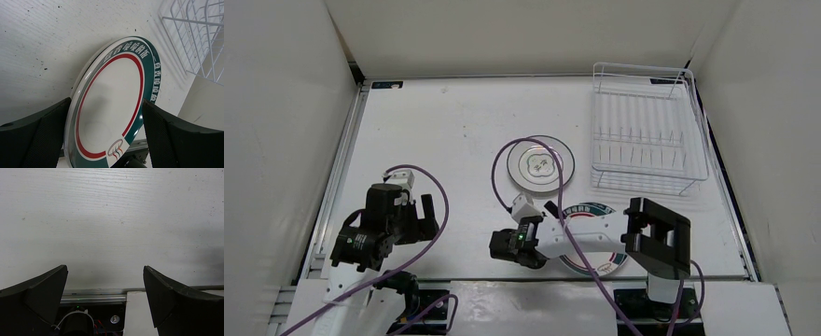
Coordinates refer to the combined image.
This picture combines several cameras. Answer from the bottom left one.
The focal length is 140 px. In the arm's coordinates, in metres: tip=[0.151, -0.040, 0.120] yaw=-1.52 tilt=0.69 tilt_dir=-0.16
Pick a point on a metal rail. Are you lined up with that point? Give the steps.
Metal rail: at (94, 295)
Where the gripper would land, going straight down: (96, 249)
Error right in the picture ~ -0.006 m
Error up in the picture ~ -0.098 m
Picture right, in the arm's axes = (cos(yaw), sin(yaw)) = (cos(-1.52), sin(-1.52)) = (0.051, -0.999)
Picture up, in the arm's axes = (-sin(yaw), cos(yaw)) = (0.999, 0.051)
Move = error right * picture right + error up * picture up = -0.006 * (0.051, -0.999) + (-0.098) * (0.999, 0.051) = (-0.098, 0.001) m
Target = tip + move = (0.151, -0.040) + (-0.098, 0.001) = (0.053, -0.039) m
Length of the move = sqrt((-0.098)**2 + 0.001**2) = 0.098 m
Lined up (within 0.02 m)? 0.098 >= 0.02, so no
